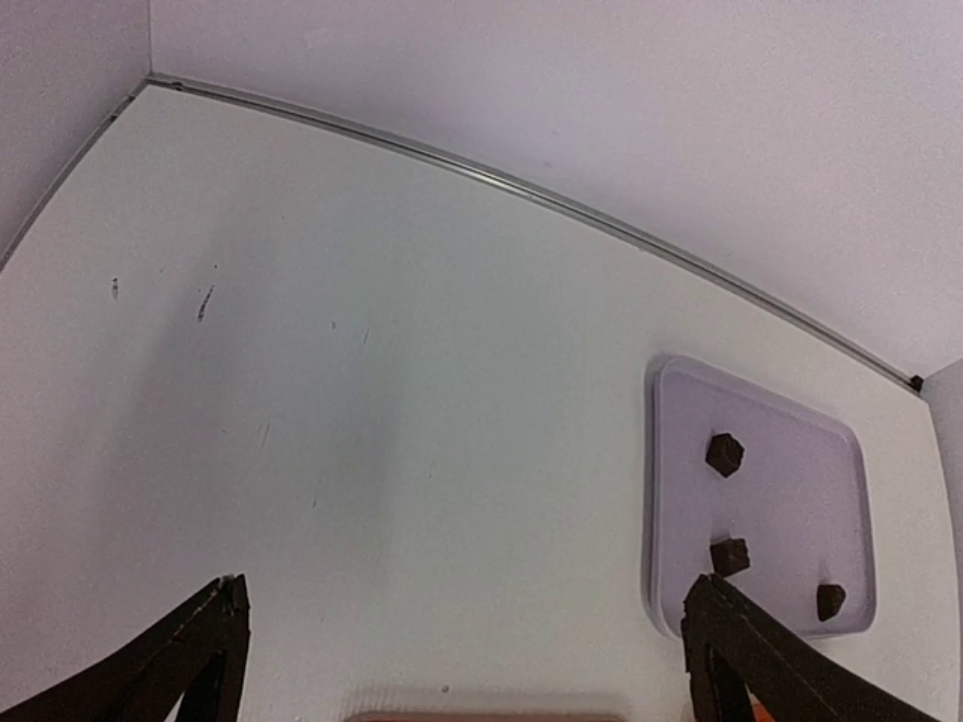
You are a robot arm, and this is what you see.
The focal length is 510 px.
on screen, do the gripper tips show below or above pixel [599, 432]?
Below
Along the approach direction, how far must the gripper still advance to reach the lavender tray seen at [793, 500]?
8.9 in
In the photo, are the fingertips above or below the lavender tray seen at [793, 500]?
Below
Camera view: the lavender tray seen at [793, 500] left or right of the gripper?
Right
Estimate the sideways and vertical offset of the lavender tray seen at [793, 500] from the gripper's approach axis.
Right: 11.4 in; down: 7.6 in
